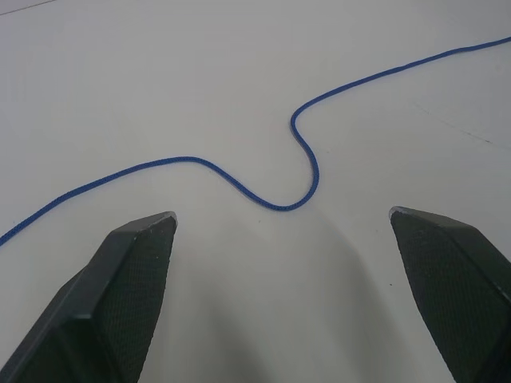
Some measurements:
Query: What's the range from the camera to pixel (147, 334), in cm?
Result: Around 7.4 centimeters.
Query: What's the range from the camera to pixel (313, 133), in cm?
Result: Around 16.7 centimeters.
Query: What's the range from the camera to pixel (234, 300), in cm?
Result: Around 11.7 centimeters.
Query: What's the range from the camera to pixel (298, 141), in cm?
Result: Around 16.3 centimeters.
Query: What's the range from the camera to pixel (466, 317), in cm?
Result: Around 6.5 centimeters.
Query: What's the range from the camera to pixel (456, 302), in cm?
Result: Around 6.8 centimeters.
